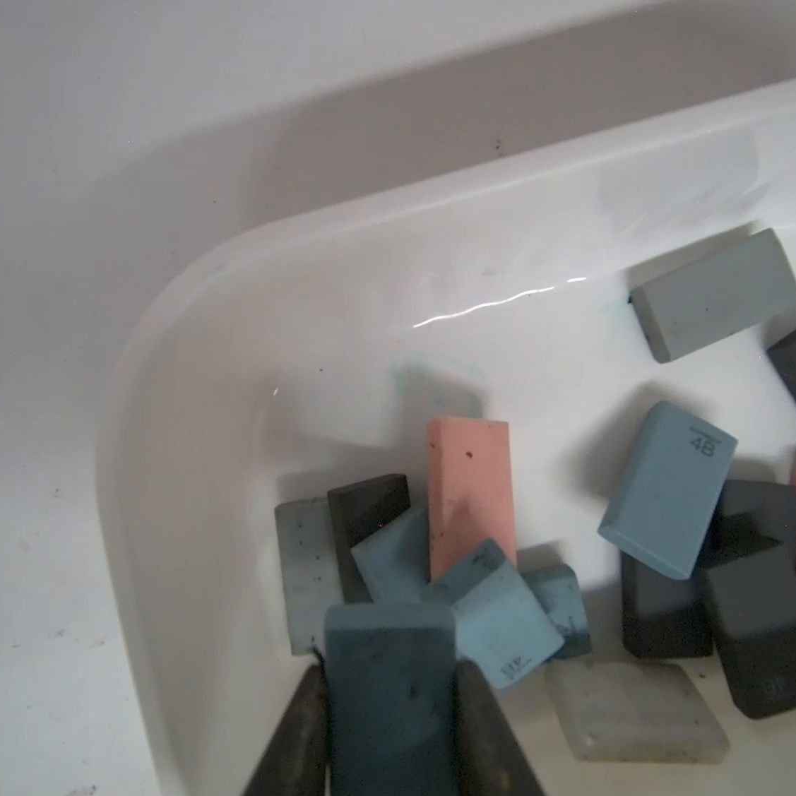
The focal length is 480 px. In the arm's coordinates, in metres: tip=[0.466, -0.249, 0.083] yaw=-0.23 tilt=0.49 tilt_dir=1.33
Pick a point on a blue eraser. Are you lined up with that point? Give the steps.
Blue eraser: at (389, 734)
Going straight down, the gripper lands at: (386, 683)
Gap right in the image ≈ 0.001 m
Gap up in the image ≈ 0.000 m
Image right, in the arm's axes = (cos(yaw), sin(yaw)) = (cos(-0.23), sin(-0.23)) = (0.974, -0.228)
Image up, in the arm's axes = (-sin(yaw), cos(yaw)) = (0.228, 0.974)
Move = gap right * image right + gap up * image up = 0.001 * (0.974, -0.228) + 0.000 * (0.228, 0.974) = (0.001, 0.000) m
New position = tip + move = (0.466, -0.249) + (0.001, 0.000) = (0.467, -0.249) m
Length of the move = sqrt(0.001^2 + 0.000^2) = 0.001 m
Lined up (within 0.02 m)? 0.001 < 0.02, so yes
